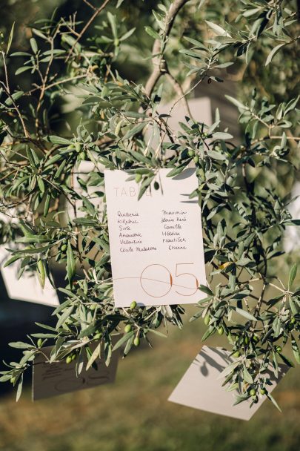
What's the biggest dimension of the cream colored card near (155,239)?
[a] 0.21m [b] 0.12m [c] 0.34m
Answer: a
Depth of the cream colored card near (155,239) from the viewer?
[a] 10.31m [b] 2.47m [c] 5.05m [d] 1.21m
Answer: d
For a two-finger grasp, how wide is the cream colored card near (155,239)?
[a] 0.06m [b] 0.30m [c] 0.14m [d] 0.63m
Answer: c
